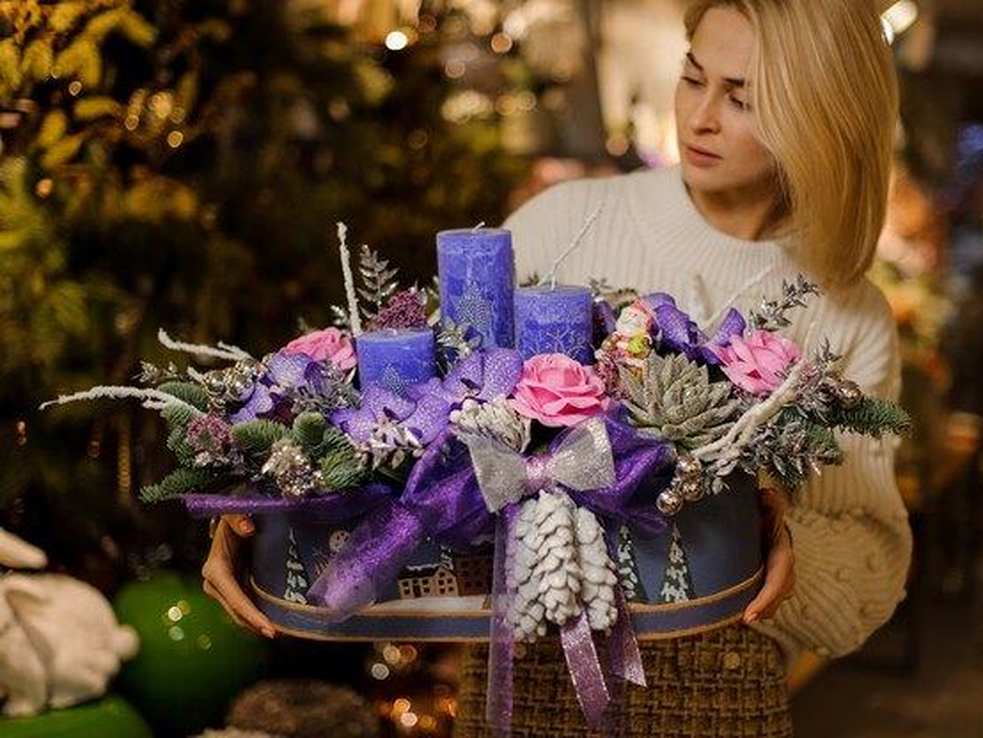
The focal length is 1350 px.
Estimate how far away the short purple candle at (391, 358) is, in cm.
134.3
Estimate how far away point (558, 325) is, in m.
1.388
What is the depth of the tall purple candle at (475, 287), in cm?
142.8
